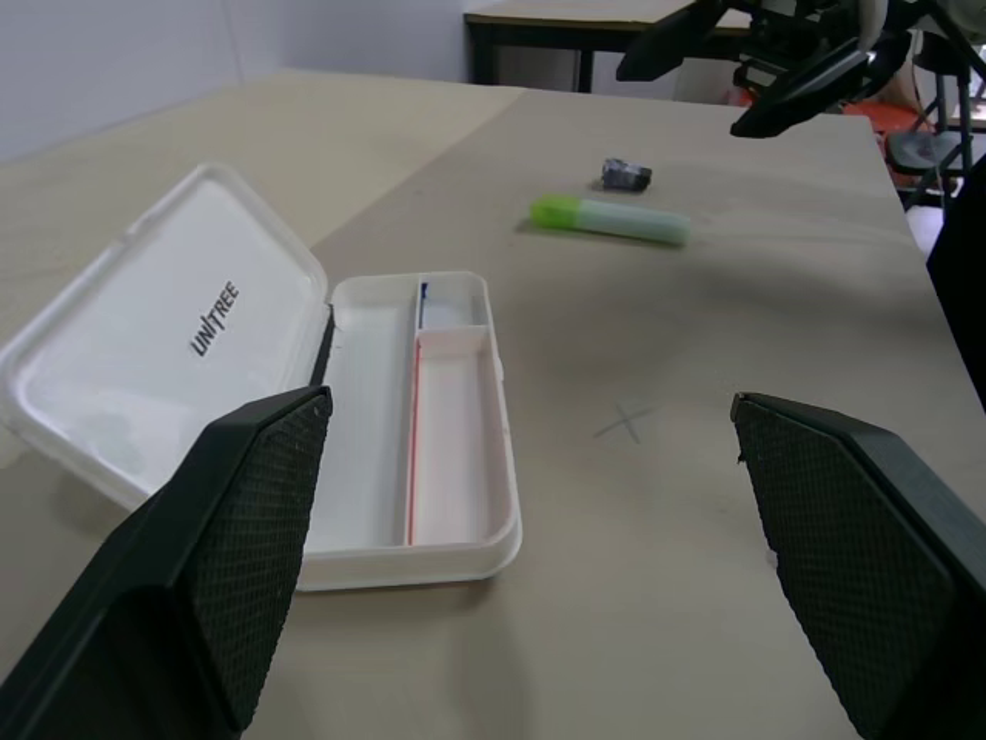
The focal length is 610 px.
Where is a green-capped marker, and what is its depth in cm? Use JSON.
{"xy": [609, 216], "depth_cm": 38.8}
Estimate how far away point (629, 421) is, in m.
0.24
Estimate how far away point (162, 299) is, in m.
0.20
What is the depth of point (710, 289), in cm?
33.1
